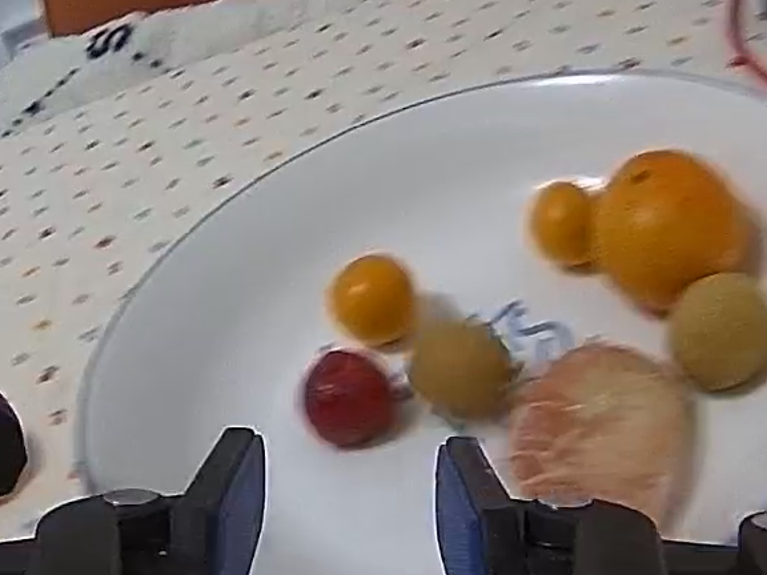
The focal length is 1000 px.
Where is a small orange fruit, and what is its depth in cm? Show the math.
Position in the image: (372, 296)
Opposite edges: (329, 300), (413, 300)
Apparent span = 413 - 329 = 84 px
Real span: about 2.3 cm
Distance = focal length * real span / apparent span = 1000 * 2.3 / 84 = 27.4 cm
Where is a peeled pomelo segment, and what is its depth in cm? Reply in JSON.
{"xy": [601, 422], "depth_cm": 20.2}
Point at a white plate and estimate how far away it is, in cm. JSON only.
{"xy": [217, 338], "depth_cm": 28.4}
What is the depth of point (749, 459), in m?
0.20
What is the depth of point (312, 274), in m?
0.30
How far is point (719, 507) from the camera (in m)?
0.18
